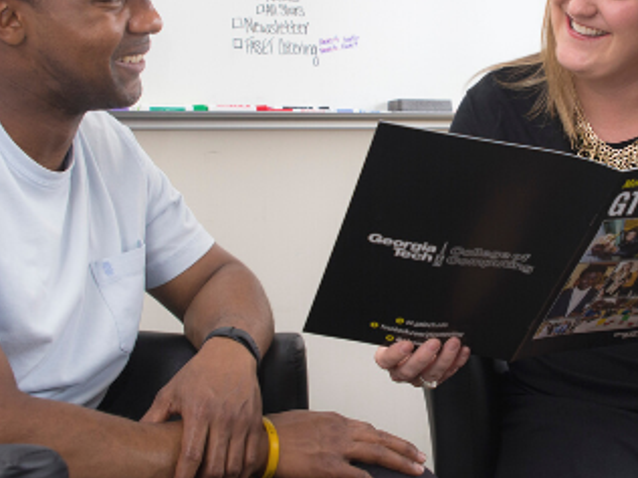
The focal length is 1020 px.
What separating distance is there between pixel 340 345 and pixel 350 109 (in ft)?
1.74

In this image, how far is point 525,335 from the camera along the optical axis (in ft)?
3.68

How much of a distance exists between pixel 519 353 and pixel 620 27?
0.52 m

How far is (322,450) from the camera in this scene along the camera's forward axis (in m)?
1.16

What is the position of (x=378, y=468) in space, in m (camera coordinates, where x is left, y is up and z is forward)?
(-0.07, -0.26, 1.18)

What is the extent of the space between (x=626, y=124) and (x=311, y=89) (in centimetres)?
96

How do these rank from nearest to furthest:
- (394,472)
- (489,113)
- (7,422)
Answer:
(7,422) → (394,472) → (489,113)

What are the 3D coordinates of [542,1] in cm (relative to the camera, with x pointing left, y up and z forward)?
(-57, 61, 254)

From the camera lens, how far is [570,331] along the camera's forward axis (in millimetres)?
1159

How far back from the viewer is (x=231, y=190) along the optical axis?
2.23 m

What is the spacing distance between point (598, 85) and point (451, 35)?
1.00 m

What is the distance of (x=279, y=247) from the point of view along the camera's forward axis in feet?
7.50

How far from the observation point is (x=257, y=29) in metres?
2.19

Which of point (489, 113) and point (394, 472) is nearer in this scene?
point (394, 472)

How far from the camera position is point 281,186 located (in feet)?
7.48

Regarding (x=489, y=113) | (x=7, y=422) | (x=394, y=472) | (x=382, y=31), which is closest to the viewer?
(x=7, y=422)

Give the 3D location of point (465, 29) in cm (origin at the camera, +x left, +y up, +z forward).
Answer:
(-35, 51, 243)

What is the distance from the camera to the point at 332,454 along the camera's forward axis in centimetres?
116

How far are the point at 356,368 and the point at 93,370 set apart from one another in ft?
3.84

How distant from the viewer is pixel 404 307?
1.10 m

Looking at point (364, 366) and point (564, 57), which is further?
point (364, 366)

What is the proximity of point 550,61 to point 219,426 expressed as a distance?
72 centimetres

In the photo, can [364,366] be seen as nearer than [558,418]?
No
